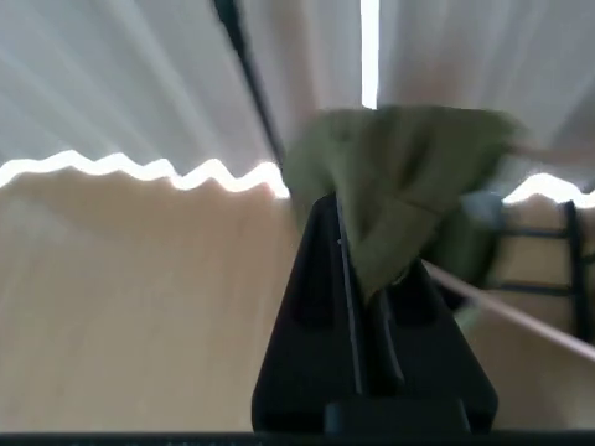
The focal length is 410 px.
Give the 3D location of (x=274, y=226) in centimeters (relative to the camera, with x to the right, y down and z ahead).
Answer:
(-6.7, 0.7, 120.0)

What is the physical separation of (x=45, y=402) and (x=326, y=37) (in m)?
1.184

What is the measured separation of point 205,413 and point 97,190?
0.799 meters

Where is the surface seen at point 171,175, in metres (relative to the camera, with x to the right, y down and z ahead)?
(-0.405, -0.156, 1.318)

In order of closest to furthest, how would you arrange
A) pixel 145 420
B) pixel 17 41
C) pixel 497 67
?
1. pixel 497 67
2. pixel 17 41
3. pixel 145 420

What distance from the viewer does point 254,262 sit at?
46.10 inches

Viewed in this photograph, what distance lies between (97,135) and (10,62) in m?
0.284

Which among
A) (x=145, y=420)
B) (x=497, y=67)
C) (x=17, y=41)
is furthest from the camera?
(x=145, y=420)

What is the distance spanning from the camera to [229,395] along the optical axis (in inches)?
41.34

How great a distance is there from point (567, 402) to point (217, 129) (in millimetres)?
1090

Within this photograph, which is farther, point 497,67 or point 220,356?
point 220,356

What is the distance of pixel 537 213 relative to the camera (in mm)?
1074

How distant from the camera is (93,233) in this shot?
1307 millimetres

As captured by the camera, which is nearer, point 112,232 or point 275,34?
point 275,34

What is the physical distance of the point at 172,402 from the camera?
3.512 feet

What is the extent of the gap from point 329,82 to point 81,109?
65.7 cm

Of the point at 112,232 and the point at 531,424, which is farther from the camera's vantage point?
the point at 112,232

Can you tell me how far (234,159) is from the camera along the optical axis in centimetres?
118.6

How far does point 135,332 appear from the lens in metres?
1.157

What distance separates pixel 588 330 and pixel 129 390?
1.194 m

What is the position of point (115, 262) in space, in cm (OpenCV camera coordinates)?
(-55.5, 11.8, 125.6)

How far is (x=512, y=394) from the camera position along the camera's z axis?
935mm

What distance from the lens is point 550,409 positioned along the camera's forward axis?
0.912m
